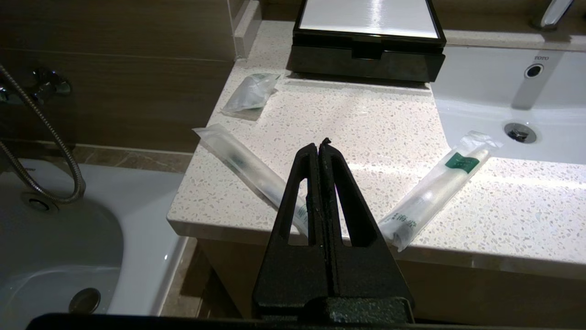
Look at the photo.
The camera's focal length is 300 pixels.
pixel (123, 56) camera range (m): 0.517
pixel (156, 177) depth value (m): 0.629
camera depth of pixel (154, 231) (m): 0.548
